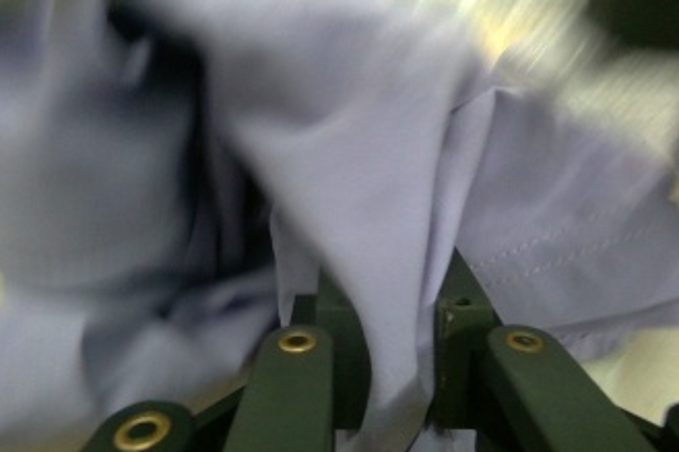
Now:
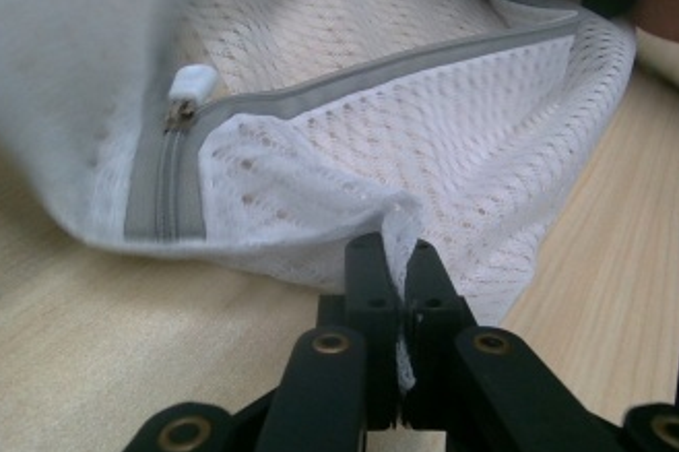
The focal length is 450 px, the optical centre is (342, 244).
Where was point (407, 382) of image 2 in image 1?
moved
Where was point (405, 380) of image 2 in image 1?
moved
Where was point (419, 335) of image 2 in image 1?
on the gripper
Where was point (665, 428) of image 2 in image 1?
on the gripper
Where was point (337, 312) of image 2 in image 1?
on the gripper
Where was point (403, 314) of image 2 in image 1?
on the gripper
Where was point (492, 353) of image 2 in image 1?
on the gripper
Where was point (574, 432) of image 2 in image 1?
on the gripper
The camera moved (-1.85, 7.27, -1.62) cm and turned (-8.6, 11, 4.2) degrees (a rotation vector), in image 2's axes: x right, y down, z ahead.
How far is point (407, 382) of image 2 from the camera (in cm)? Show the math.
In image 1: it moved, so can't triangulate
Depth ≈ 7.8 cm
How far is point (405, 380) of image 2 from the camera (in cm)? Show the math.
In image 1: it moved, so can't triangulate
Depth ≈ 7.8 cm
